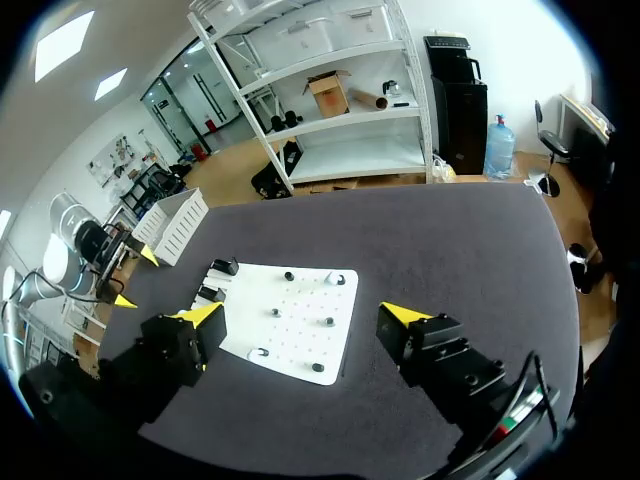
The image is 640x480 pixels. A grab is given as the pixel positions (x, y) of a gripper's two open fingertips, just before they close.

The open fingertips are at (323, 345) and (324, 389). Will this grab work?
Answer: Yes

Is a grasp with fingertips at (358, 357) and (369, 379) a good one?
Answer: No

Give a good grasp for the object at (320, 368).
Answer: [[317, 379], [320, 354]]

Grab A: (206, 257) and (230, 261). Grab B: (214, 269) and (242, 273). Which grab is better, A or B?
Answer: B

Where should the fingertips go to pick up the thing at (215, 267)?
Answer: [[230, 285], [239, 256]]

